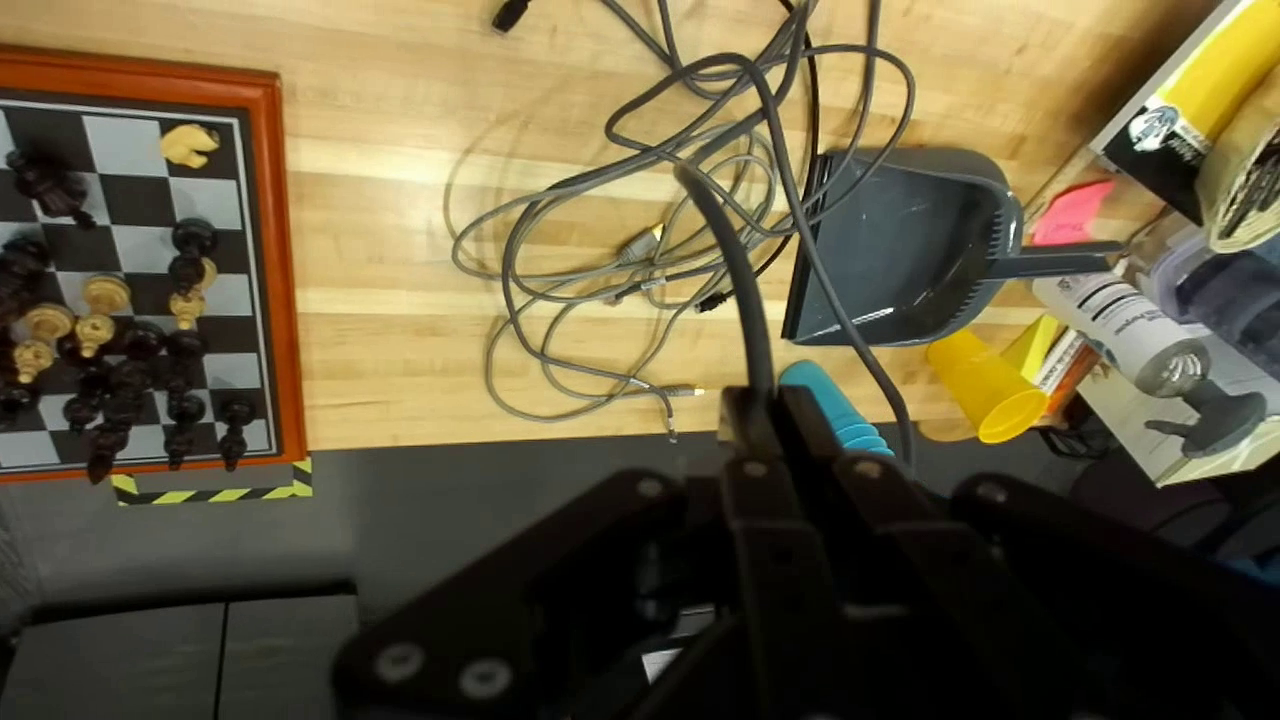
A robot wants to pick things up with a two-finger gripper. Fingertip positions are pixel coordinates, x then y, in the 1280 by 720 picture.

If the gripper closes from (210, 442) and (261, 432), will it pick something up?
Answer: Yes

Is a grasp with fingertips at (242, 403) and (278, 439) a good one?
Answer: No

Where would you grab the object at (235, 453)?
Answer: [[209, 434], [259, 428]]

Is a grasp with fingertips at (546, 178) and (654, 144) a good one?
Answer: Yes

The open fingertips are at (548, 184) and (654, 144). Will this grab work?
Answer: Yes

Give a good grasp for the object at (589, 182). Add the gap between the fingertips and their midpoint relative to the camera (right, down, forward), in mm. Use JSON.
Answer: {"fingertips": [[592, 121], [607, 188]], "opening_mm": 59, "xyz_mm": [-32, -161, 578]}

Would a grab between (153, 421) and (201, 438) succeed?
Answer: Yes

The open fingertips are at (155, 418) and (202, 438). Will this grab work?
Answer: Yes

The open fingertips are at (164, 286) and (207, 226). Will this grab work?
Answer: Yes

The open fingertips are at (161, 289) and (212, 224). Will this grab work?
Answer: Yes

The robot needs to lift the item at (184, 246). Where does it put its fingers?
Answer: [[154, 280], [220, 234]]

